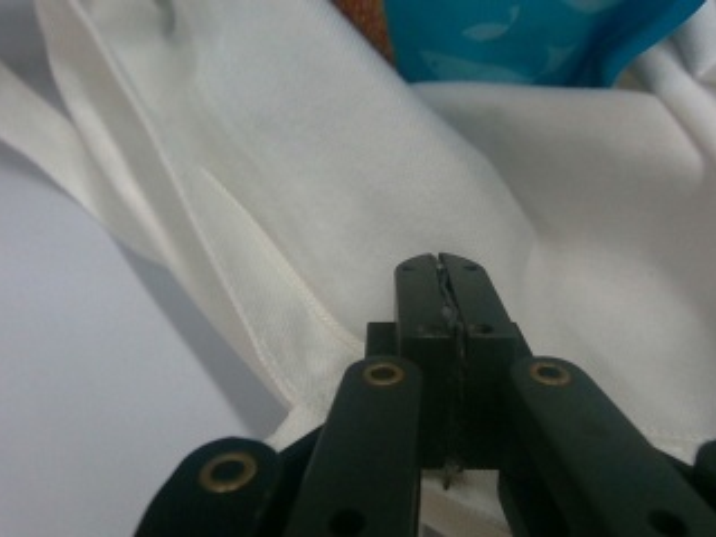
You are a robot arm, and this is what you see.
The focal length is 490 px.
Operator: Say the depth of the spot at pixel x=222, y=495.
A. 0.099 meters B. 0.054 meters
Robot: B
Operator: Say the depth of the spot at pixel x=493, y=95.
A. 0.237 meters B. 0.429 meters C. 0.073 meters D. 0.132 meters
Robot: D
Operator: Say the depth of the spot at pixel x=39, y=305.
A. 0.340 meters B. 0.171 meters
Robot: B
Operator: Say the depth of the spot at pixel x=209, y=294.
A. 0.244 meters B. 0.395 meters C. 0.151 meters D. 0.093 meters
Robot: C
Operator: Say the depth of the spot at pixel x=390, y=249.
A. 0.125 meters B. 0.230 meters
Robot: A
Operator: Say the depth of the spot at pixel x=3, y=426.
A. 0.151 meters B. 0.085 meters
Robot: A
